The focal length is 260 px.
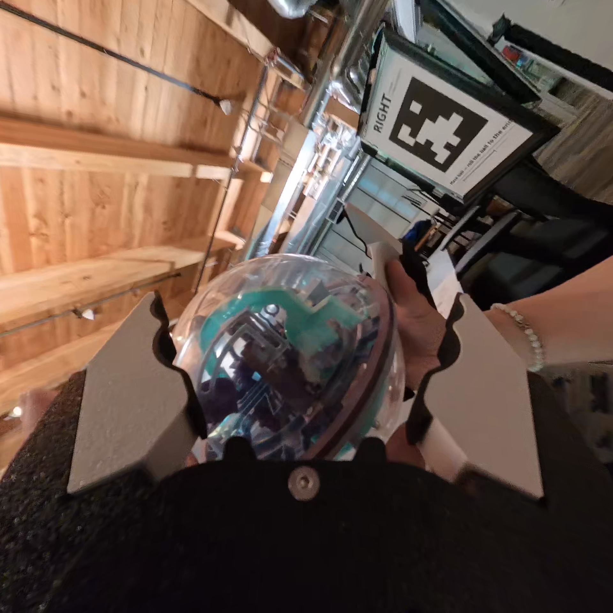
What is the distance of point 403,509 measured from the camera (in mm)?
47

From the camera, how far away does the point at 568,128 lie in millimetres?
3012

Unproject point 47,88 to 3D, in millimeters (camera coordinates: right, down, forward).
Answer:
(-1762, -1478, 1747)

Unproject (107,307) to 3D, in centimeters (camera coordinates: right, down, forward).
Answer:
(-263.6, 1.1, 341.1)

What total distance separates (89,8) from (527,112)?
2.731m

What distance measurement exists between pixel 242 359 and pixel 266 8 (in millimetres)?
4077

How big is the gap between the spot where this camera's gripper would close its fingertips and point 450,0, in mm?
4181

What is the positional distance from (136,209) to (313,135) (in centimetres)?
236.5

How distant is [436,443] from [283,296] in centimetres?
9.4

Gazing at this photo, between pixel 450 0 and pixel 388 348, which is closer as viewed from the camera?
pixel 388 348

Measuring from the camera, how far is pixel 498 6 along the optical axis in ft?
8.047

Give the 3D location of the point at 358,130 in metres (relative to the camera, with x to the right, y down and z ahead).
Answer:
(0.122, -0.417, 0.609)

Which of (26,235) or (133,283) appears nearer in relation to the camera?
(26,235)

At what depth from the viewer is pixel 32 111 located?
175.0 cm

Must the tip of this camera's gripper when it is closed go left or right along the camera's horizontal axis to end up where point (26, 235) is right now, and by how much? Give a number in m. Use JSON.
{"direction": "left", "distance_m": 2.347}

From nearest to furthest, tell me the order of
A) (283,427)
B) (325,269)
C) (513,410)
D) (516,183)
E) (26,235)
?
(513,410) → (283,427) → (325,269) → (516,183) → (26,235)

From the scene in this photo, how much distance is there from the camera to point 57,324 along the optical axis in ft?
9.644

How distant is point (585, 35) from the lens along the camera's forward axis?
2283 millimetres

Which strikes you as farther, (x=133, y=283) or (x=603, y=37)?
(x=133, y=283)

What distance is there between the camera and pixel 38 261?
2.361m

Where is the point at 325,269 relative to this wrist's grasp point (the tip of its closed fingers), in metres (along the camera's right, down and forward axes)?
(0.011, -0.007, 0.000)

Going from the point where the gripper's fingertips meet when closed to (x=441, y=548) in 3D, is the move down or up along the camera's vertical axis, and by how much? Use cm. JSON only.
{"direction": "down", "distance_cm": 5.4}

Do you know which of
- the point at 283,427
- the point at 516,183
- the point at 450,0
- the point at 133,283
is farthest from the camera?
the point at 133,283

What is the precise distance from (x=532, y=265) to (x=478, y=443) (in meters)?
1.201

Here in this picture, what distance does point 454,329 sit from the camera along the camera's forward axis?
0.096 m

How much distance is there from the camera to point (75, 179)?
7.235 ft

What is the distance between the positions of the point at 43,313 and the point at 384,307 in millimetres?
3835
